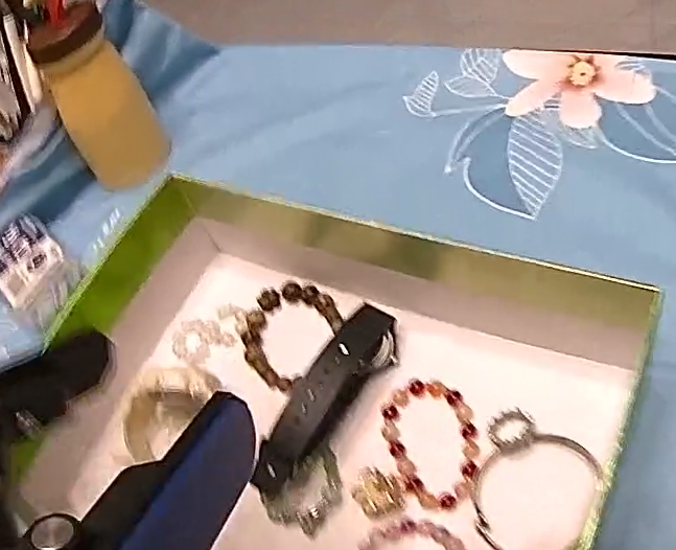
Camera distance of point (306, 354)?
0.351 meters
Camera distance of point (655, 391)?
0.277 meters
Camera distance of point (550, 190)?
0.371 meters
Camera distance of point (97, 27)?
0.417 meters
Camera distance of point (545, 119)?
0.408 meters
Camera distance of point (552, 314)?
0.278 meters
